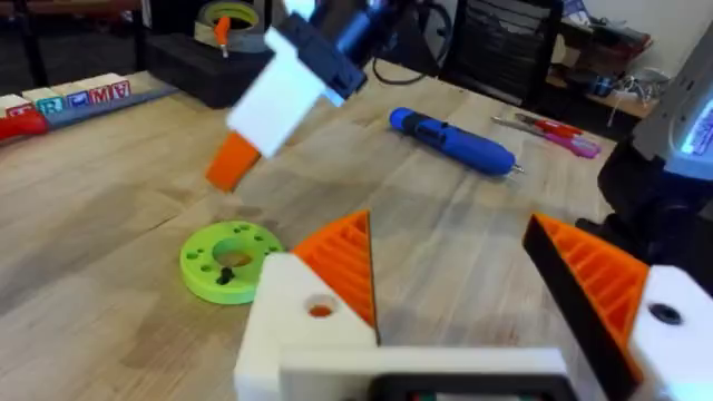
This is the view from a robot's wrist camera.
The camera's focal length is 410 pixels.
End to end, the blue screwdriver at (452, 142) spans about 20.6 centimeters.
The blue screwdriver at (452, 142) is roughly 4.5 centimeters across.
